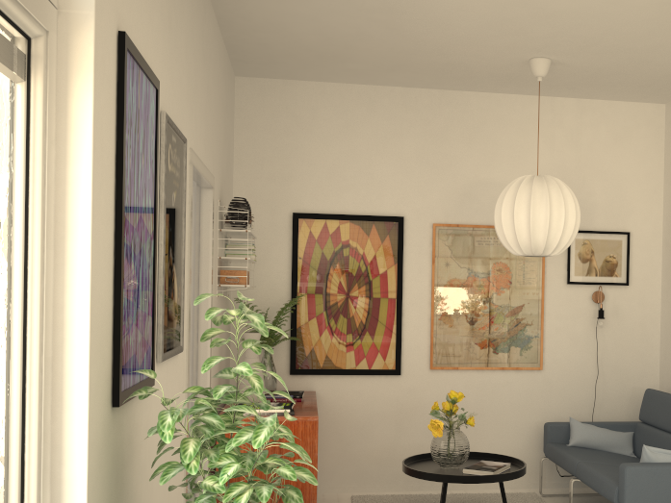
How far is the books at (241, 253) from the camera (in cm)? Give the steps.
Endpoints: (225, 253), (255, 253)
True span ≈ 19.4 cm
Span in the image = 255 - 225 = 30 px
Focal length ≈ 850 px
Depth = focal length × true span / span in the image = 850 × 19.4 / 30 = 549.7 cm
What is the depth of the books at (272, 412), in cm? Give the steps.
Endpoints: (254, 413), (295, 417)
True span ≈ 23.5 cm
Span in the image = √((295 - 254)² + (417 - 413)²) = 41 px
Depth = focal length × true span / span in the image = 850 × 23.5 / 41 = 487.2 cm
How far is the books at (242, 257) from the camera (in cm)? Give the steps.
Endpoints: (224, 255), (256, 258)
True span ≈ 20.2 cm
Span in the image = √((256 - 224)² + (258 - 255)²) = 32 px
Depth = focal length × true span / span in the image = 850 × 20.2 / 32 = 536.6 cm
